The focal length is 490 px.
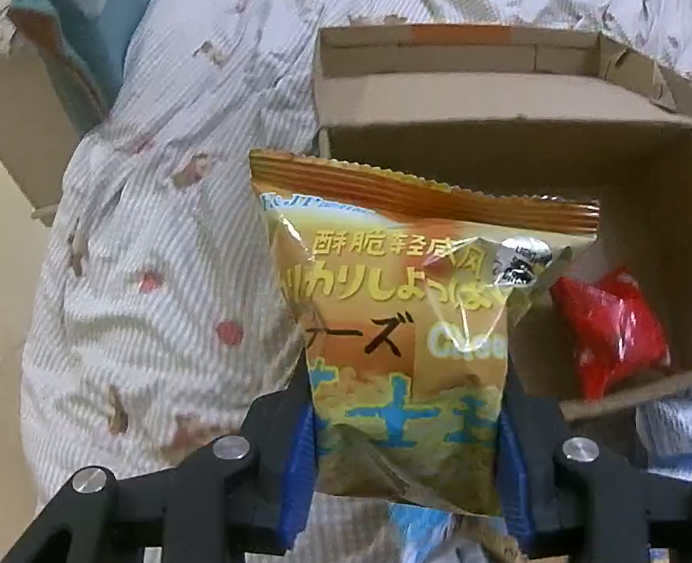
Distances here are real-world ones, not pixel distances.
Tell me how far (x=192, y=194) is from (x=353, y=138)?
0.691ft

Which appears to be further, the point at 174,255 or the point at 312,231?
the point at 174,255

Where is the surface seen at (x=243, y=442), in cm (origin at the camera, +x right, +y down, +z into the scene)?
(-1.9, 2.9, 8.3)

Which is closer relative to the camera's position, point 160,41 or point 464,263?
point 464,263

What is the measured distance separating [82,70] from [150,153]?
12.3 centimetres

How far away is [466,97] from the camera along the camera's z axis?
1.074ft

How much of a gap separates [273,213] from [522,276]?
0.201 ft

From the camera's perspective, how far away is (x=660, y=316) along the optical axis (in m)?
0.338

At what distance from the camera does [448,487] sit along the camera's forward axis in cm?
10.0

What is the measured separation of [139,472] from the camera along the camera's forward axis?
0.316 m

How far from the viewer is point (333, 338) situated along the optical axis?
3.86 inches

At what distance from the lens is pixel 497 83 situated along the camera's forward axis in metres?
0.374

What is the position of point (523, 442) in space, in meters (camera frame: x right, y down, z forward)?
(0.032, 0.030, 0.081)

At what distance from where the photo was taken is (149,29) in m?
0.503

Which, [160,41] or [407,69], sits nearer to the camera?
[407,69]

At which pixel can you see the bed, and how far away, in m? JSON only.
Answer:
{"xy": [149, 218], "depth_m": 0.429}

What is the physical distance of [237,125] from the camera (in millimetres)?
477

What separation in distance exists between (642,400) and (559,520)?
0.730 feet
